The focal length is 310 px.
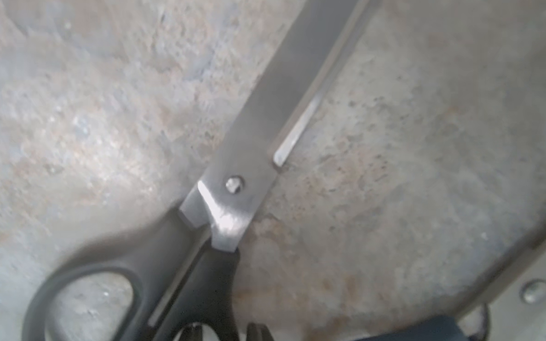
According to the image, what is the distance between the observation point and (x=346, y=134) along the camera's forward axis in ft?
0.28

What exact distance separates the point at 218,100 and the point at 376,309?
76 mm

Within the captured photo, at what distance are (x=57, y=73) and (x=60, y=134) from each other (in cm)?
1.5

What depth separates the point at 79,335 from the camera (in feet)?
0.32

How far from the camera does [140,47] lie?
0.234ft

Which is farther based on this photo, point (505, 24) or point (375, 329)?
point (375, 329)

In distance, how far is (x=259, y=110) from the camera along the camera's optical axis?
80 mm

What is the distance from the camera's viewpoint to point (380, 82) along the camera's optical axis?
0.08m

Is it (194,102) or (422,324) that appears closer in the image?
(194,102)

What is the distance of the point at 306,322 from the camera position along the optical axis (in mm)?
102

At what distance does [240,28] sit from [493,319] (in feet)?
0.35

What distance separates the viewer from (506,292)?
4.04 inches

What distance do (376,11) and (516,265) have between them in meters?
0.08

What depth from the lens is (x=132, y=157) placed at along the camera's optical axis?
0.08 metres

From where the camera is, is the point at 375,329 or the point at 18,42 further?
the point at 375,329

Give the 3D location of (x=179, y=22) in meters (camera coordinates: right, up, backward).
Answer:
(-0.023, 0.033, -0.071)

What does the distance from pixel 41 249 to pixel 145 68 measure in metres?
0.06

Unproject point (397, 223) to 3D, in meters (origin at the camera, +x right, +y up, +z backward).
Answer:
(0.034, -0.014, -0.094)

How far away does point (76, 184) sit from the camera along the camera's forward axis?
80mm

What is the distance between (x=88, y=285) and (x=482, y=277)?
119mm

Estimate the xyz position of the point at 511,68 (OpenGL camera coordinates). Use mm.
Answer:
(56, 23, -83)
